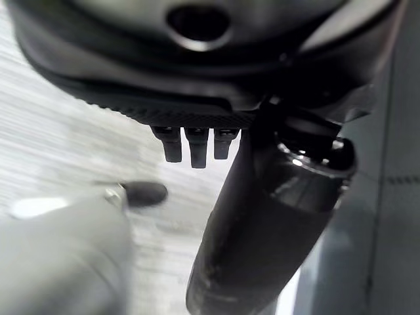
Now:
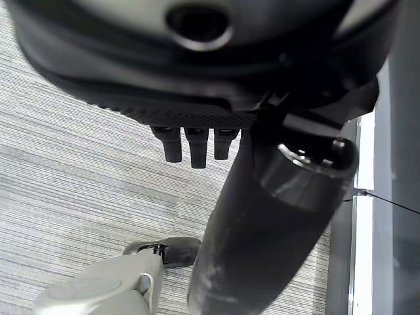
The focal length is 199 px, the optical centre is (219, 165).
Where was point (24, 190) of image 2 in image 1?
out of view
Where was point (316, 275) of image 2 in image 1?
hidden
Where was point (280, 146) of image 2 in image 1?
on the gripper
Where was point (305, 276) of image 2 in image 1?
hidden
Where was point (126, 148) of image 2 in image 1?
hidden
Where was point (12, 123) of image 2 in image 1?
out of view
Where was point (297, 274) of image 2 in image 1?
hidden
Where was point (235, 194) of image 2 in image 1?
on the gripper
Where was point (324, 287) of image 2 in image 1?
hidden
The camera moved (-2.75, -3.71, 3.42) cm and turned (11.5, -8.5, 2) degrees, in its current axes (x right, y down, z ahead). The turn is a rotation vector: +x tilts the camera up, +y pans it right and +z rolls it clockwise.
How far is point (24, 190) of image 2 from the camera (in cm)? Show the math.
Match in image 1: out of view, so can't triangulate
Depth by eye ≈ 44.9 cm
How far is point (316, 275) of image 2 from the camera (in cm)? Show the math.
Match in image 1: hidden, so can't triangulate
Depth by eye ≈ 56.8 cm
